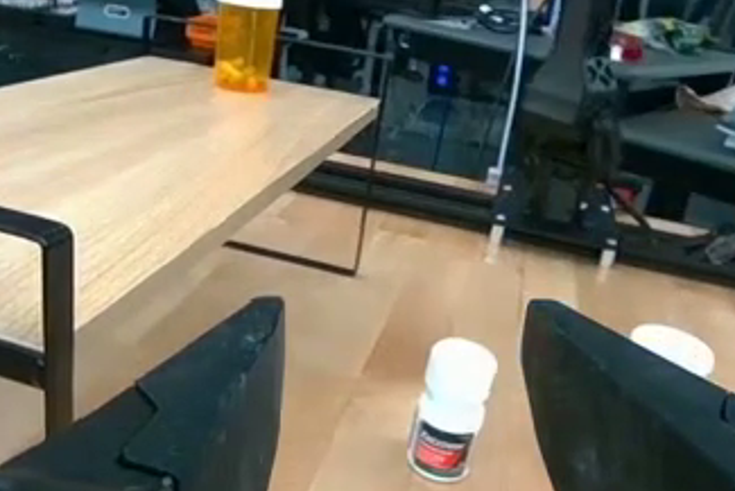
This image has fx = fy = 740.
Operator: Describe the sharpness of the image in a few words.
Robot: Somewhat soft and blurry.
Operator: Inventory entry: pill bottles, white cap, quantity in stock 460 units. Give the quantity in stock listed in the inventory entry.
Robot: 460 units
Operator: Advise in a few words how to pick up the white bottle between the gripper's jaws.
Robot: Grip its sides gently, keeping it upright.
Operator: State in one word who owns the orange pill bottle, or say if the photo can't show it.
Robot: Unknown
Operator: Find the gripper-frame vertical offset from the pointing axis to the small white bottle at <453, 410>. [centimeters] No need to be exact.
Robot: down by 16 centimeters
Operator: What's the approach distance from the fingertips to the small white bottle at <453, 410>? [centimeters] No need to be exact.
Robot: 21 centimeters
